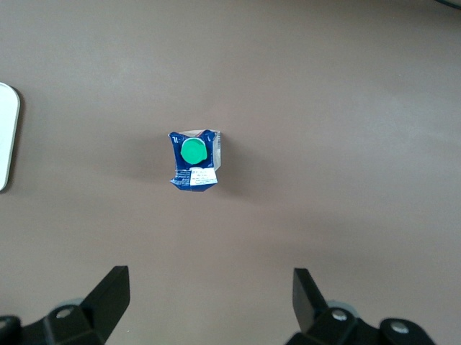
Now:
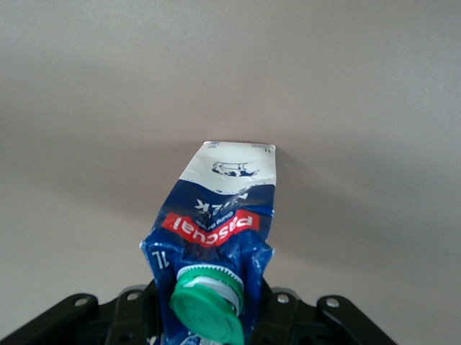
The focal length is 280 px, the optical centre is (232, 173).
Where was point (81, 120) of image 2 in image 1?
[115, 123]
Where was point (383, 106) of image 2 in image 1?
[273, 108]
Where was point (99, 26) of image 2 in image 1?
[130, 74]
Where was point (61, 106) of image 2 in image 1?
[105, 116]
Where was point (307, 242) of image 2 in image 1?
[246, 187]
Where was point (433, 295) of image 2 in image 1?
[321, 214]
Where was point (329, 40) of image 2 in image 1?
[243, 78]
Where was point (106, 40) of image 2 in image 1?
[133, 81]
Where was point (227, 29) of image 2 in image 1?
[194, 74]
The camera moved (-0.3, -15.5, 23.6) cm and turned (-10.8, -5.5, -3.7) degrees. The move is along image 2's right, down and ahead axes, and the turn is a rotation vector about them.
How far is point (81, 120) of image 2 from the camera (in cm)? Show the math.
Same point in image 1: (115, 123)
Lens distortion: small
With the camera's turn undone = (115, 123) rotated by (10.8, 5.5, 3.7) degrees = (145, 62)
Disparity in x = 145 - 81 = 64 px
Pixels from centre = 145 - 232 = -87 px
Depth = (focal length * move right - pixels from centre * move ahead) / disparity = (280 * (-0.3) - (-87) * 23.6) / 64 = (-84 - (-2053.2)) / 64 = 1969.2 / 64 = 30.8 cm
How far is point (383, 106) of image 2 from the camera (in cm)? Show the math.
Same point in image 1: (273, 108)
Lens distortion: small
With the camera's turn undone = (273, 108) rotated by (10.8, 5.5, 3.7) degrees = (311, 51)
Disparity in x = 311 - 383 = -72 px
Pixels from centre = 311 - 232 = 79 px
Depth = (focal length * move right - pixels from centre * move ahead) / disparity = (280 * (-0.3) - 79 * 23.6) / (-72) = (-84 - 1864.4) / (-72) = -1948.4 / (-72) = 27.1 cm
